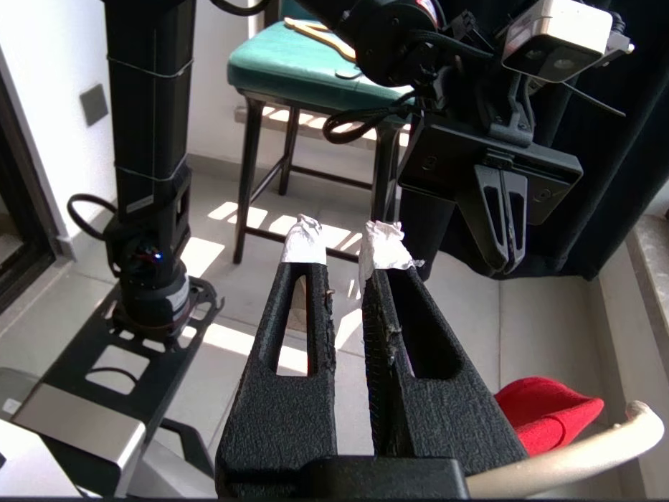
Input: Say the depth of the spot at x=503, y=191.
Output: 321 mm
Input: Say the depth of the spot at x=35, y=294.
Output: 1243 mm
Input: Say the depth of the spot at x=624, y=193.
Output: 592 mm
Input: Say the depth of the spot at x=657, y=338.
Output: 987 mm
